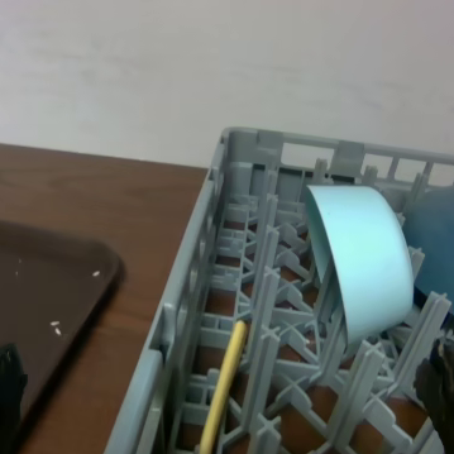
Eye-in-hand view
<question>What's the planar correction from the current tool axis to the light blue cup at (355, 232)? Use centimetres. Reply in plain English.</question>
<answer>To line the gripper up with the light blue cup at (355, 232) in its own frame, it should move 8.4 cm to the right and 3.7 cm down.</answer>
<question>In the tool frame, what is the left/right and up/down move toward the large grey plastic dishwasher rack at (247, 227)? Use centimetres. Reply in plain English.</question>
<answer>The sideways and vertical offset from the gripper's axis to the large grey plastic dishwasher rack at (247, 227) is 3.2 cm to the right and 12.0 cm down.</answer>
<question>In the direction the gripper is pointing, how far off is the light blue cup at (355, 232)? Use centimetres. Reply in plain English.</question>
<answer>The forward offset of the light blue cup at (355, 232) from the gripper's fingertips along the gripper's pointing direction is 15.6 cm.</answer>
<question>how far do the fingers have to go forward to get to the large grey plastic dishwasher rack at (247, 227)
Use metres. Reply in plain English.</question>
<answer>Measured along the approach axis, the fingertips are short of the large grey plastic dishwasher rack at (247, 227) by 0.343 m.</answer>
